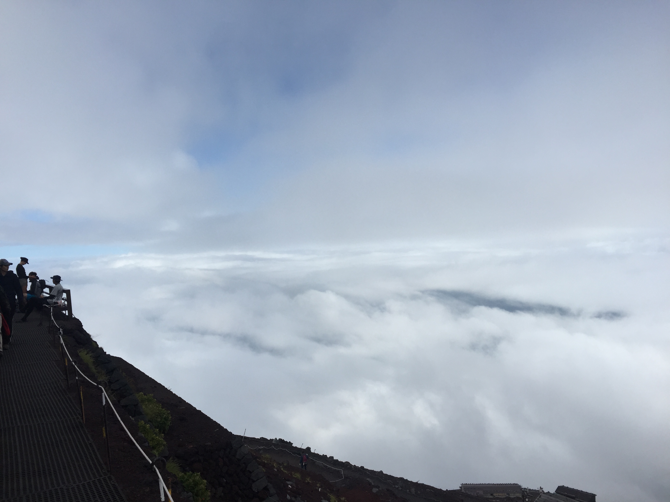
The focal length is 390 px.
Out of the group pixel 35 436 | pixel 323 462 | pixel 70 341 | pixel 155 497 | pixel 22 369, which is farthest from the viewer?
pixel 323 462

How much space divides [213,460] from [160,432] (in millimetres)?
1858

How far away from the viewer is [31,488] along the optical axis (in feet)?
21.8

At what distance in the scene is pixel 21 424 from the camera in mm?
8758

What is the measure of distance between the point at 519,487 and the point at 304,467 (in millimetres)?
21554

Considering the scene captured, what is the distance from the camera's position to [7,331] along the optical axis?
1289 centimetres

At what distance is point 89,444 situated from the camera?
8039 millimetres

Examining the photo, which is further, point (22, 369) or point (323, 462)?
point (323, 462)

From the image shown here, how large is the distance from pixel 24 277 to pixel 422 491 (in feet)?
94.0

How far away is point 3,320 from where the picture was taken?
12.5 m

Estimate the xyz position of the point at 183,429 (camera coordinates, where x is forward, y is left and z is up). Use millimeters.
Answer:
(13734, 5304, -6230)

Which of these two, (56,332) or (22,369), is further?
(56,332)

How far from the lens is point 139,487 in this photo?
6973 mm

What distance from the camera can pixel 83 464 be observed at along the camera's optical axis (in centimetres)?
739

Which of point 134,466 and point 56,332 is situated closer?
point 134,466

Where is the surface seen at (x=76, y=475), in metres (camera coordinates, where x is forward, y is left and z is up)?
(7.01, 4.62, -4.02)

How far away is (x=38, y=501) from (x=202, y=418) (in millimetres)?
8978

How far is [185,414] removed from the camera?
1522cm

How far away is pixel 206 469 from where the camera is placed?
11781 millimetres

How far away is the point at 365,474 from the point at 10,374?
25.4 metres

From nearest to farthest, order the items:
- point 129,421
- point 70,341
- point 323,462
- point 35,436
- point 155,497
point 155,497 → point 35,436 → point 129,421 → point 70,341 → point 323,462

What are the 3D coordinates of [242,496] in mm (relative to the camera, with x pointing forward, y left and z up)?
(11750, 2752, -7336)

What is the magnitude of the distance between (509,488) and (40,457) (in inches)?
1533
